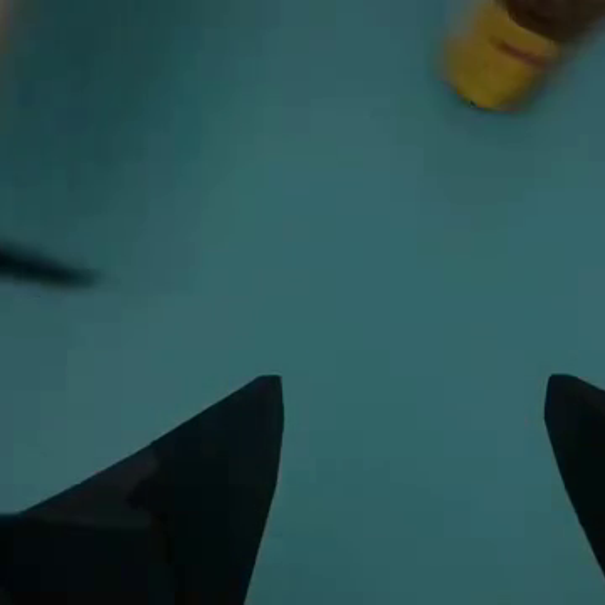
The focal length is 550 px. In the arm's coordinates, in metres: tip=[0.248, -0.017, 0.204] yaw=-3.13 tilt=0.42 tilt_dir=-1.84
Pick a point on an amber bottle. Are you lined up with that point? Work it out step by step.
Amber bottle: at (506, 52)
Where the gripper would land: (343, 358)
Offset right in the picture ≈ 0.080 m
Offset up in the picture ≈ 0.156 m
Picture right, in the arm's axes = (cos(yaw), sin(yaw)) = (cos(-3.13), sin(-3.13)) = (-1.000, -0.012)
Picture up, in the arm's axes = (-sin(yaw), cos(yaw)) = (0.012, -1.000)
Move = offset right × picture right + offset up × picture up = 0.080 × (-1.000, -0.012) + 0.156 × (0.012, -1.000) = (-0.078, -0.157) m
New position = tip + move = (0.248, -0.017) + (-0.078, -0.157) = (0.170, -0.174) m
Length of the move = √((-0.078)² + (-0.157)²) = 0.175 m
Lined up (within 0.02 m)? 0.175 ≥ 0.02, so no
